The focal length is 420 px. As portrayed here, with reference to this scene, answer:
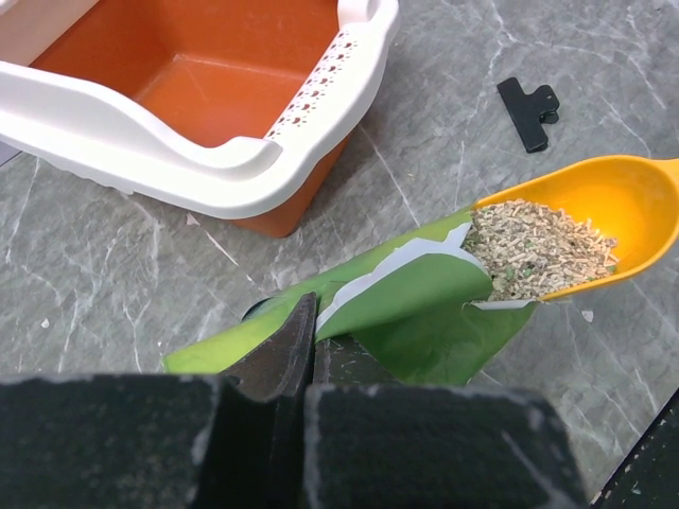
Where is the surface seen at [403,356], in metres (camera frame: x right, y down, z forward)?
(0.024, 0.036, 0.150)

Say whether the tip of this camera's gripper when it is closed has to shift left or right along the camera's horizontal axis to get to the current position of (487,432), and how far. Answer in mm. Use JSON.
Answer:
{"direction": "right", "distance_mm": 17}

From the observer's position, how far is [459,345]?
0.161 meters

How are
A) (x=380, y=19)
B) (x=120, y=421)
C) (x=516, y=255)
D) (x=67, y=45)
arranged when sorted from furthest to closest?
(x=67, y=45)
(x=380, y=19)
(x=516, y=255)
(x=120, y=421)

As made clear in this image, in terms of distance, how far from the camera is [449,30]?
1.709 feet

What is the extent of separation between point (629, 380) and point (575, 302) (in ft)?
0.217

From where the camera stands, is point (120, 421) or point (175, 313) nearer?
point (120, 421)

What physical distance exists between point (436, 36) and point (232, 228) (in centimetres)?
35.1

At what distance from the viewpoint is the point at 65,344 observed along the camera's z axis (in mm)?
401

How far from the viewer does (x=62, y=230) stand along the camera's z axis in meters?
0.473

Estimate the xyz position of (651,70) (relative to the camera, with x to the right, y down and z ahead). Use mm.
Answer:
(331, -197, 433)

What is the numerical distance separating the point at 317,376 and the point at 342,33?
0.379 metres

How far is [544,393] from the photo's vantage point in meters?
0.306

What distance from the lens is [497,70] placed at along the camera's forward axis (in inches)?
18.61

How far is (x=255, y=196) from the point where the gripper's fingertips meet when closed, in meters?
0.171

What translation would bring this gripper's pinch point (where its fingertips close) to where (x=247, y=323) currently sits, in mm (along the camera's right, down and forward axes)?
(-27, 7, 3)

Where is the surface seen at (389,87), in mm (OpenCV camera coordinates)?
(61, -201, 489)

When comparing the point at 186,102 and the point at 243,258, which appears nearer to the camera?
the point at 243,258

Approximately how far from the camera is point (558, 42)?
0.477 meters

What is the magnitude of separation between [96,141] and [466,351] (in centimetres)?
34.3

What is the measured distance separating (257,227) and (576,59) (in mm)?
399

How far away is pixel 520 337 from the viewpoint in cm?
32.8

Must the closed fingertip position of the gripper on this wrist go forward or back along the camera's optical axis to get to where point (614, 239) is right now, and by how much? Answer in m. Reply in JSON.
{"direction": "forward", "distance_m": 0.044}

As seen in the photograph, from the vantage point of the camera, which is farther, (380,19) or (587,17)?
(587,17)

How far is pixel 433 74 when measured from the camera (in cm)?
48.7

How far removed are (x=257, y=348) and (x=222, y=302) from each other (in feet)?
1.014

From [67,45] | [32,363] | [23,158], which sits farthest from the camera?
[23,158]
